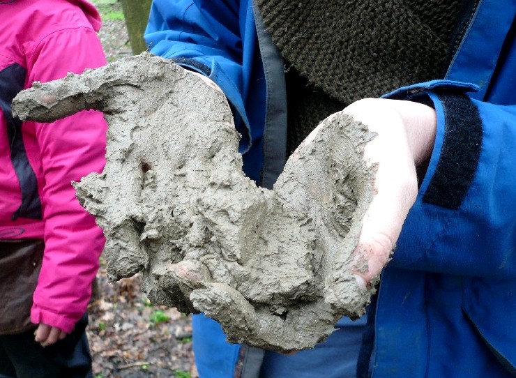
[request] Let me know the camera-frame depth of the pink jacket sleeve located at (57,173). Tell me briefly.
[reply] Close to 92.7 centimeters.
